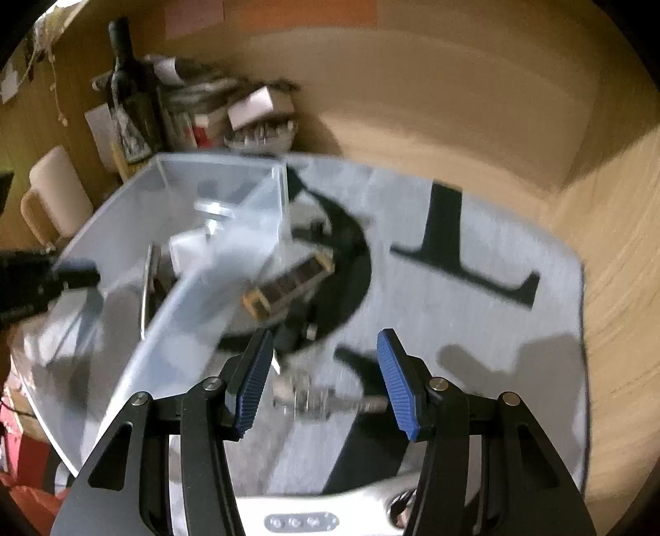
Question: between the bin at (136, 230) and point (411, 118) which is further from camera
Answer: point (411, 118)

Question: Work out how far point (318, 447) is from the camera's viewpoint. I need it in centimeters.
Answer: 13.5 cm

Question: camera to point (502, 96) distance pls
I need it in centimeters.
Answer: 20.7 cm

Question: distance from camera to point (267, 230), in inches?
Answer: 8.2 in

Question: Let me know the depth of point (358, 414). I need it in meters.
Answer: 0.149 m

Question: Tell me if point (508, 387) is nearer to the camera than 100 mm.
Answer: no

